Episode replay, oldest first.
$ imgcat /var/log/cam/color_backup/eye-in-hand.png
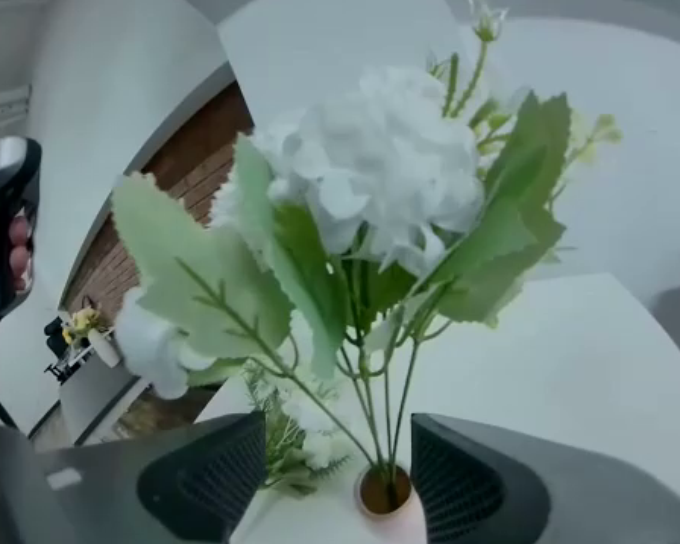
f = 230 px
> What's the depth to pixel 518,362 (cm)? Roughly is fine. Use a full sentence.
In this image, the depth of pixel 518,362 is roughly 25 cm.
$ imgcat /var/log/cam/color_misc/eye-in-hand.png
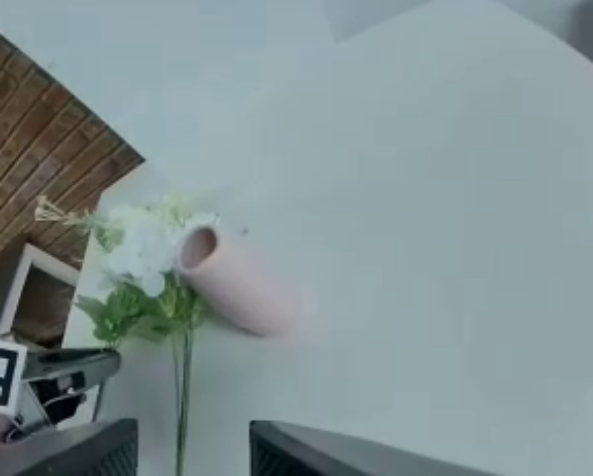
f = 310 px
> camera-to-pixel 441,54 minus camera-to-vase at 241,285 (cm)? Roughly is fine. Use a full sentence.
With the vase at 241,285 set to zero depth, pixel 441,54 sits at 17 cm.
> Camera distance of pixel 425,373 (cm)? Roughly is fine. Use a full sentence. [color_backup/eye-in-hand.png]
From where the picture was taken, pixel 425,373 is about 30 cm away.
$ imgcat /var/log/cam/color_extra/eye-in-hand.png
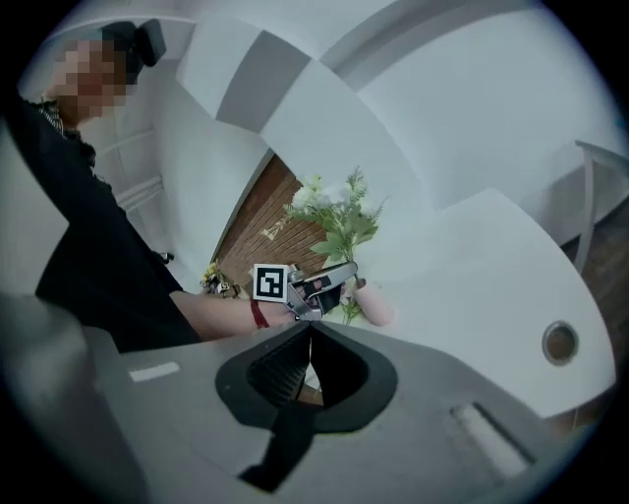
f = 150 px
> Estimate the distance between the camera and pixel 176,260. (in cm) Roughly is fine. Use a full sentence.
The z-distance from the camera to pixel 176,260 is 394 cm.
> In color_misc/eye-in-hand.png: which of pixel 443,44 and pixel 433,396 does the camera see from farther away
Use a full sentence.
Between pixel 443,44 and pixel 433,396, the more distant from the lens is pixel 443,44.
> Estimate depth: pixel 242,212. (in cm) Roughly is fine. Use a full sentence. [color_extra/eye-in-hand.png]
Measured from the camera, pixel 242,212 is 127 cm away.
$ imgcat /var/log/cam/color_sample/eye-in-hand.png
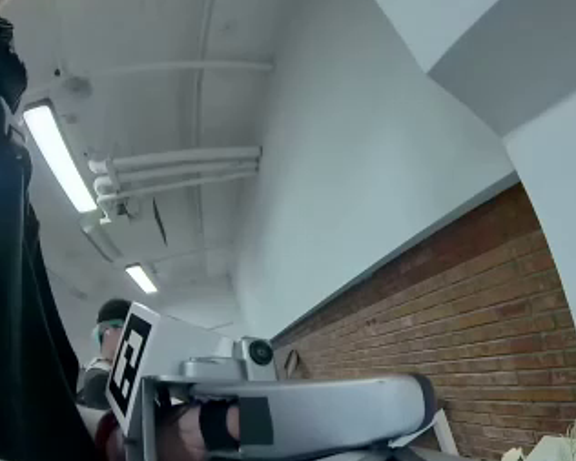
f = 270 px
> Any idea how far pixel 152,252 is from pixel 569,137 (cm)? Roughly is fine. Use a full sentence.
distance from pixel 152,252 to pixel 569,137 is roughly 460 cm
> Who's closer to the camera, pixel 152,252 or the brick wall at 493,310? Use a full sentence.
Pixel 152,252 and the brick wall at 493,310 differ in depth, and the closer of them is the brick wall at 493,310.
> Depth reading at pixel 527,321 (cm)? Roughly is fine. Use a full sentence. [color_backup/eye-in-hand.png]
The range from the camera to pixel 527,321 is 31 cm.
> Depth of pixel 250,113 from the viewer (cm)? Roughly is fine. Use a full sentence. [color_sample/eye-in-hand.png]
From the lens, pixel 250,113 is about 256 cm away.
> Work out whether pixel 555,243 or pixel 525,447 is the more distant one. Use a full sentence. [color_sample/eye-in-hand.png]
Of pixel 555,243 and pixel 525,447, the one with the larger depth is pixel 525,447.
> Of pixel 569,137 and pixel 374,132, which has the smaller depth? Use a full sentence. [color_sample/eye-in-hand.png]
Of pixel 569,137 and pixel 374,132, the shallower in depth is pixel 569,137.
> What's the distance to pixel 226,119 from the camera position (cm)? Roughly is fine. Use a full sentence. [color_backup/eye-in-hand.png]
The camera sees pixel 226,119 at a depth of 62 cm.
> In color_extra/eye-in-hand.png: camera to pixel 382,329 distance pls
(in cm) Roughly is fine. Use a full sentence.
The distance between the lens and pixel 382,329 is 29 cm.
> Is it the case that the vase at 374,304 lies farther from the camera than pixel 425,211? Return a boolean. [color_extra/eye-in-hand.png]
false
